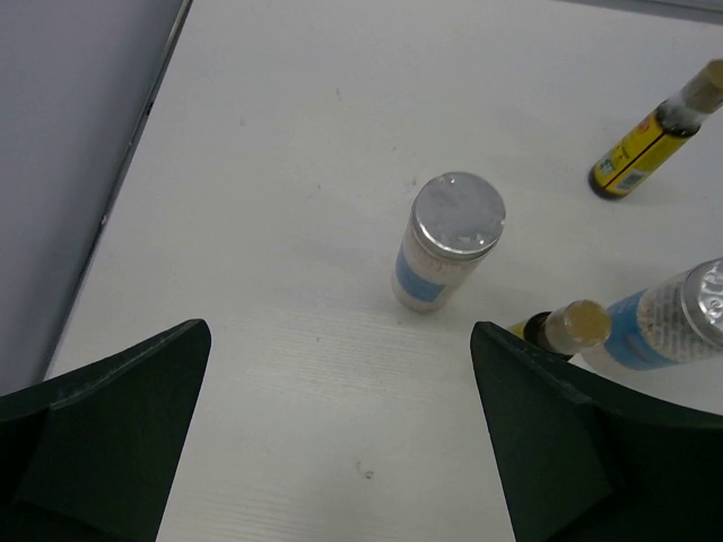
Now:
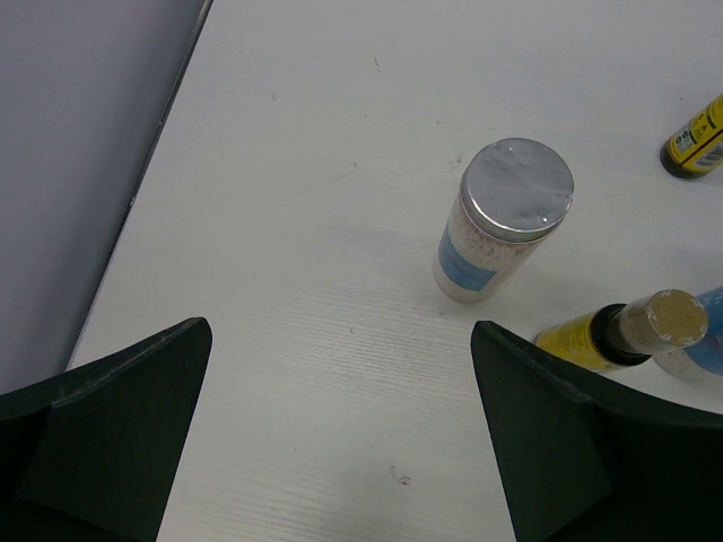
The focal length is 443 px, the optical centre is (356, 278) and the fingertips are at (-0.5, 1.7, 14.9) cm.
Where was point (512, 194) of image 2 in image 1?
[454, 220]
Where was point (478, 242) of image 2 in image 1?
[428, 260]
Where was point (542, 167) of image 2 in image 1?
[480, 197]
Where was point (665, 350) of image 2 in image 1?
[582, 350]
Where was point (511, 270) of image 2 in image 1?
[457, 284]
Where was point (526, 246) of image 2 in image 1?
[468, 264]
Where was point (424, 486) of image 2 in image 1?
[386, 479]
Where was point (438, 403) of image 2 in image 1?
[398, 404]
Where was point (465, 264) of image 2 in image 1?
[419, 279]
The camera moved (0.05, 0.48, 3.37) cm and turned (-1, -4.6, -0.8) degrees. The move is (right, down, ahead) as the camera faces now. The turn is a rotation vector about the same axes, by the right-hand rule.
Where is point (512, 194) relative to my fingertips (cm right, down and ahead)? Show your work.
Same point in image 1: (454, 220)
Lens distortion: small
With the camera's turn undone = (454, 220) rotated by (1, 4.6, 0.8) degrees = (493, 212)
Shift in x = 493 - 512 = -19 px
Pixels from centre = 493 - 356 = 137 px
Depth = (focal length * move right - pixels from centre * move ahead) / shift = (443 * 0.05 - 137 * 3.37) / (-19) = (22.15 - 461.69) / (-19) = -439.54 / (-19) = 23.1 cm
Right of the camera = (x - centre x) * depth / focal length = (512 - 356) * 23.1 / 443 = 8.1 cm
Down from the camera = (y - centre y) * depth / focal length = (194 - 278) * 23.1 / 443 = -4.4 cm
From the fingertips = (right, down, depth) - fingertips = (8.1, -4.4, 23.1) - (-0.5, 1.7, 14.9) = (8.6, -6.1, 8.2) cm
Would the fingertips close on that exact spot? no
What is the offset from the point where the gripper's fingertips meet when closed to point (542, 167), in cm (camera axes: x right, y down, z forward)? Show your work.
Same point in image 1: (480, 197)
Lens distortion: small
With the camera's turn undone = (480, 197) rotated by (1, 4.6, 0.8) degrees = (521, 189)
Shift in y = 189 - 167 = 22 px
Pixels from centre = 189 - 278 = -89 px
Depth = (focal length * move down - pixels from centre * move ahead) / shift = (443 * 0.48 - (-89) * 3.37) / 22 = (212.64 - (-299.93)) / 22 = 512.57 / 22 = 23.3 cm
Right of the camera = (x - centre x) * depth / focal length = (542 - 356) * 23.3 / 443 = 9.8 cm
Down from the camera = (y - centre y) * depth / focal length = (167 - 278) * 23.3 / 443 = -5.8 cm
From the fingertips = (right, down, depth) - fingertips = (9.8, -5.8, 23.3) - (-0.5, 1.7, 14.9) = (10.3, -7.5, 8.4) cm
Would the fingertips close on that exact spot? no
